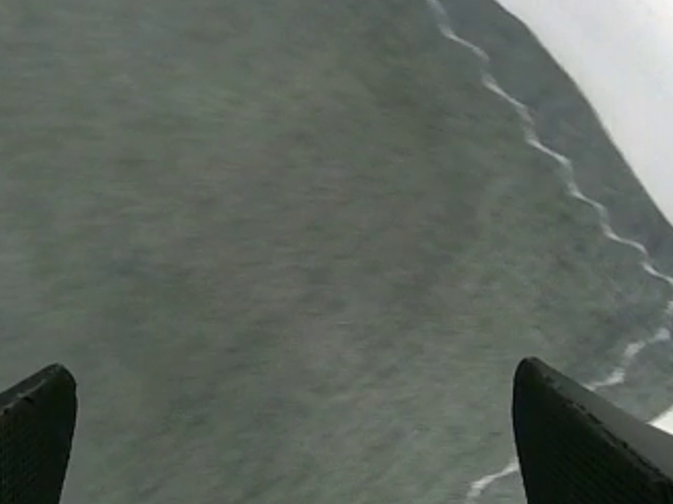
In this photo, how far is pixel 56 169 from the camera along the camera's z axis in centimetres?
24.4

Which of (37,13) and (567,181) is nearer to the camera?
(37,13)

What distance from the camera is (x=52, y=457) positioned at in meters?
0.134

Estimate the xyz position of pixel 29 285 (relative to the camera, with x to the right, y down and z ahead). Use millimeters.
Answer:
(-93, 10, 238)

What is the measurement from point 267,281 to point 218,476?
6.1cm

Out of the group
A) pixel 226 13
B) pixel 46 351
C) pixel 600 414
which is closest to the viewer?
pixel 600 414

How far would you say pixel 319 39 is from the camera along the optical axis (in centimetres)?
26.4

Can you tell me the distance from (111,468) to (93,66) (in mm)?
124

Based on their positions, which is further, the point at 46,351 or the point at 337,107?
the point at 337,107

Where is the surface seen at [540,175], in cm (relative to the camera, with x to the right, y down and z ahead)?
(6.7, -2.5, 27.1)

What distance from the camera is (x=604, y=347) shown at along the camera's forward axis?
267 mm

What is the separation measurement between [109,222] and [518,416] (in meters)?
0.145

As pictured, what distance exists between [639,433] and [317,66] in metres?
0.179

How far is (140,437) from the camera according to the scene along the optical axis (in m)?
0.238

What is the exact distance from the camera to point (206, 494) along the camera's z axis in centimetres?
23.9

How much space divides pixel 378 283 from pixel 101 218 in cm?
8.9

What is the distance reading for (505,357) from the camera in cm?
26.1

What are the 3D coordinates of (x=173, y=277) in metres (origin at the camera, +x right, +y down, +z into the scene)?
(-0.050, 0.008, 0.245)

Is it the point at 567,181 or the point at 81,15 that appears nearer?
the point at 81,15

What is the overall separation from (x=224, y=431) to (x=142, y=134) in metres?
0.096

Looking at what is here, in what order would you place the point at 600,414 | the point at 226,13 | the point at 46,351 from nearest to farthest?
the point at 600,414
the point at 46,351
the point at 226,13

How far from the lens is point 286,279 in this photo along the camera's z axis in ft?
0.825

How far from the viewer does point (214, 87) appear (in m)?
0.255
